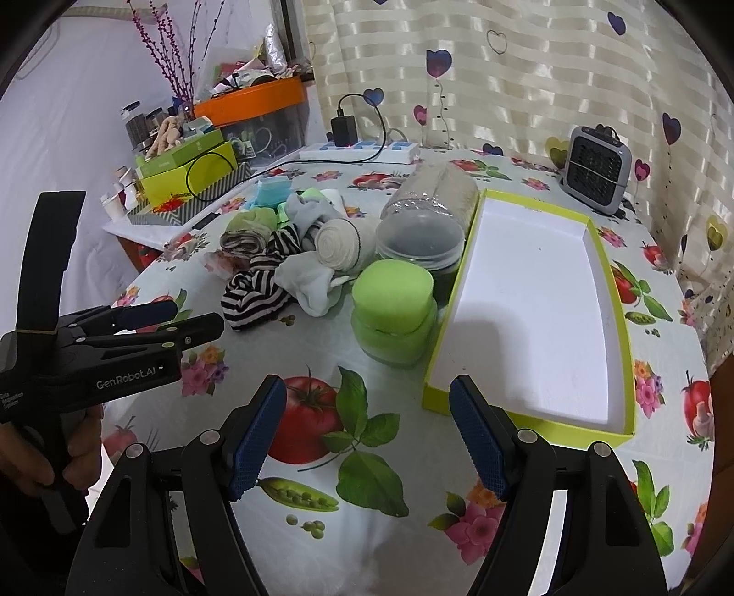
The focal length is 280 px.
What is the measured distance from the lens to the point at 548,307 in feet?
0.71

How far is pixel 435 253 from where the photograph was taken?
191mm

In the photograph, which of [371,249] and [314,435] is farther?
[371,249]

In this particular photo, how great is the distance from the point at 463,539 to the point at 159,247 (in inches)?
23.58

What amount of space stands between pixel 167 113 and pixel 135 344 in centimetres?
120.5

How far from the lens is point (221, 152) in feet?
1.66

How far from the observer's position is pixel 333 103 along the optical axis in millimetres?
570

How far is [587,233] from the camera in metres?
0.26

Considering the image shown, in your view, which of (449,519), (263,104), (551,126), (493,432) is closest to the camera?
(493,432)

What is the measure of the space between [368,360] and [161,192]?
2.215 ft

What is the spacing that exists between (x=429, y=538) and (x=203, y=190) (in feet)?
2.05

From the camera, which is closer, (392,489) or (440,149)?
(392,489)

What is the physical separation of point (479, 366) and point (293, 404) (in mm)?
137

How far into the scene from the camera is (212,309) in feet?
0.88

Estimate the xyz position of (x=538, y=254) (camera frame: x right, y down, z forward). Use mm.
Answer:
(189, -59, 264)

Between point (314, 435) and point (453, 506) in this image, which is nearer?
point (453, 506)

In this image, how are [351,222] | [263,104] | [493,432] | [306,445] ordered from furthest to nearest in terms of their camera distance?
[263,104]
[351,222]
[306,445]
[493,432]

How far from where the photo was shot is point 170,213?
0.43 metres

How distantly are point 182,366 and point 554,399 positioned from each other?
0.31 metres

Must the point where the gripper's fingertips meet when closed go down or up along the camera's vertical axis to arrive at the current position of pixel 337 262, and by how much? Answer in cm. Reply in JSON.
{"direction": "up", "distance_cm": 7.3}

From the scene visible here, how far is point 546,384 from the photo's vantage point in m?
0.17

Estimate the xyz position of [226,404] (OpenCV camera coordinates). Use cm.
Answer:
(-10.8, 7.5, 19.2)

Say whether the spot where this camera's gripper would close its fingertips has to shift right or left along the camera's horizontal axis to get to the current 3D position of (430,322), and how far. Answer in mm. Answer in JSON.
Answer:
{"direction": "right", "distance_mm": 41}

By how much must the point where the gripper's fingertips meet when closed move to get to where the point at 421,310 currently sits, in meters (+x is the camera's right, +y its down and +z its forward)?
(0.031, -0.035, 0.032)

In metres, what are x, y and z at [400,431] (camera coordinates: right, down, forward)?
(0.022, 0.079, 0.168)

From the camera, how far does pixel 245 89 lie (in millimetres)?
435

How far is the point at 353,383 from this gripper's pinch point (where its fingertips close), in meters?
0.07
